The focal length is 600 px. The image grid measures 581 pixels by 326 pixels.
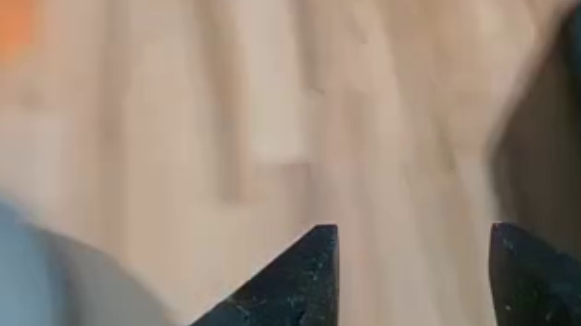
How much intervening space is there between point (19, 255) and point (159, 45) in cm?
18.3

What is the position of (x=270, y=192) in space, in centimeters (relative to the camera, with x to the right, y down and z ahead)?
(-1.2, 2.0, 41.4)

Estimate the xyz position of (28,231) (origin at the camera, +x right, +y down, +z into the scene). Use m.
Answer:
(-0.167, 0.044, 0.408)

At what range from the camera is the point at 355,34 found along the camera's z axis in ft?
1.514

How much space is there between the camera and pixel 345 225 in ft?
1.298

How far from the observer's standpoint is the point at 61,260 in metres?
0.411

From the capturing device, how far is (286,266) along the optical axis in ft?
0.286

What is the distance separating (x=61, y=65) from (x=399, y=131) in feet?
0.881

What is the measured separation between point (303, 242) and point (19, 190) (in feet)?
1.284

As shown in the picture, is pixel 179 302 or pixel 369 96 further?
pixel 369 96

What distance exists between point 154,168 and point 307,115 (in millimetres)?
114

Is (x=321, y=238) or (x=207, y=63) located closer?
(x=321, y=238)

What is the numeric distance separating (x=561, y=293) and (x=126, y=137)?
1.337 feet

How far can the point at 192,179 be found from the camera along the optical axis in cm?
42.6

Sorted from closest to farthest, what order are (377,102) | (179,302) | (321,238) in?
1. (321,238)
2. (179,302)
3. (377,102)

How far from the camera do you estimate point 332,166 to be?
0.415m

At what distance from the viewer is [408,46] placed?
449 millimetres

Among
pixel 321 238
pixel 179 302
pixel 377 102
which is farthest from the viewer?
pixel 377 102

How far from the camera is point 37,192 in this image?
43.8 centimetres

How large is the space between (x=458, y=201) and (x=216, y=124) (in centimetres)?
18.2

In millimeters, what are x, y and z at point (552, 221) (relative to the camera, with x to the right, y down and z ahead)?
(136, 31, 295)

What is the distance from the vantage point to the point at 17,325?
0.392m
